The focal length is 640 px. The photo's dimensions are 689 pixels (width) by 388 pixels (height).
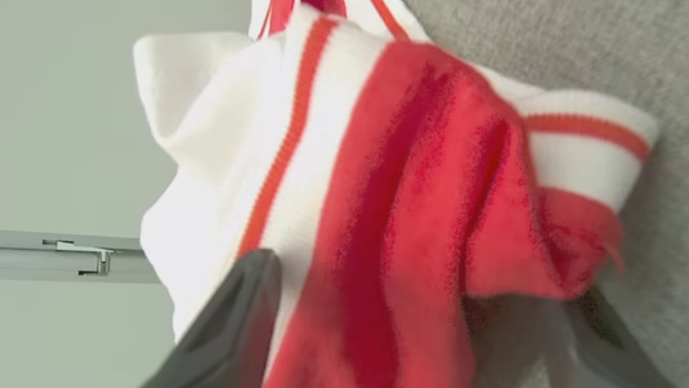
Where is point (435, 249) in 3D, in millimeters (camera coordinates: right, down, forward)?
(15, 9, 101)

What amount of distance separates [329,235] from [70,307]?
750 millimetres

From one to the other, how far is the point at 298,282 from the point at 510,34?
64 mm

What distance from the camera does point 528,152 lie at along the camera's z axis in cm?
9.5

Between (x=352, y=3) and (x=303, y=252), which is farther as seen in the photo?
(x=352, y=3)

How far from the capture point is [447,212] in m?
0.099

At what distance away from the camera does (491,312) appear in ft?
0.405

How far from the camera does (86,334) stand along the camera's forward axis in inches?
31.57

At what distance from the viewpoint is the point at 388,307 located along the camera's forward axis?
114mm

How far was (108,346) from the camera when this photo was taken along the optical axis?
0.822 meters

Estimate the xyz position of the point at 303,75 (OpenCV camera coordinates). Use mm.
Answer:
(-8, -22, 120)

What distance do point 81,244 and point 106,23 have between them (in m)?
0.259

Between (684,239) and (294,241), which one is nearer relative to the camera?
(684,239)

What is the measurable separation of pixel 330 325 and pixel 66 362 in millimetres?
802

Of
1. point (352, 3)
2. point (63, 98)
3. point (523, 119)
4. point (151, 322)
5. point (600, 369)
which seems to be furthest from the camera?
point (151, 322)

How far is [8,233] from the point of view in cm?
70.7

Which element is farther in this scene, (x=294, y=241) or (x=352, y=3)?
(x=352, y=3)

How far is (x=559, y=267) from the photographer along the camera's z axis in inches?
3.53

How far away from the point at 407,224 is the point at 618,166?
0.035m

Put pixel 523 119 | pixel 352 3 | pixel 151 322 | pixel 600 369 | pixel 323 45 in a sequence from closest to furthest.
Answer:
pixel 600 369 → pixel 523 119 → pixel 323 45 → pixel 352 3 → pixel 151 322

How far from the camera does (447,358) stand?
11.3 cm

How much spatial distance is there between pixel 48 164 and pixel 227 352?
2.199 feet

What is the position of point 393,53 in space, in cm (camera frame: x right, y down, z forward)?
(0.9, -2.4, 10.9)
